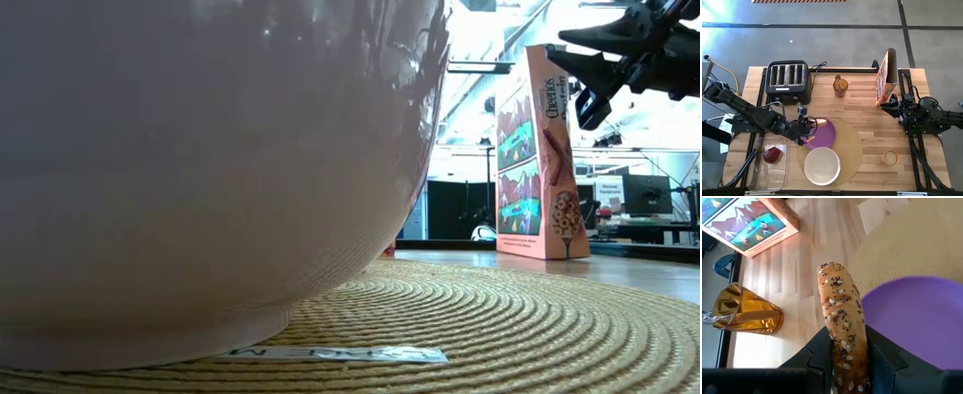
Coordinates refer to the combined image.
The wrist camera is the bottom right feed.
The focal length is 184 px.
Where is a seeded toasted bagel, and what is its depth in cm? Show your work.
Location: (842, 311)
Edge pixels: (828, 334), (865, 329)
Apparent size = √((865 - 828)² + (334 - 329)²) = 37 px
Actual size ≈ 1.8 cm
Depth = focal length × actual size / apparent size = 184 × 1.8 / 37 = 9.0 cm
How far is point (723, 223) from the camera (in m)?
0.441
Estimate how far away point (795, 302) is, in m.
0.398
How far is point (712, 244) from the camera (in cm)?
318.0
